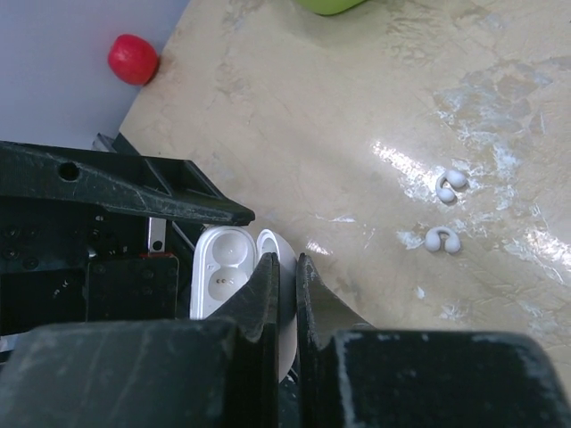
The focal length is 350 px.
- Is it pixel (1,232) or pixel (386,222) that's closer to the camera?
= pixel (1,232)
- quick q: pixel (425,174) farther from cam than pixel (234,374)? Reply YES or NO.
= YES.
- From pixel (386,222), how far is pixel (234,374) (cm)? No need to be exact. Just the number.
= 31
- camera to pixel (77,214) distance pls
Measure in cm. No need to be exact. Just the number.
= 18
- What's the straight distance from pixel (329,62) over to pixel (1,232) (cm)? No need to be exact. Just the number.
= 36
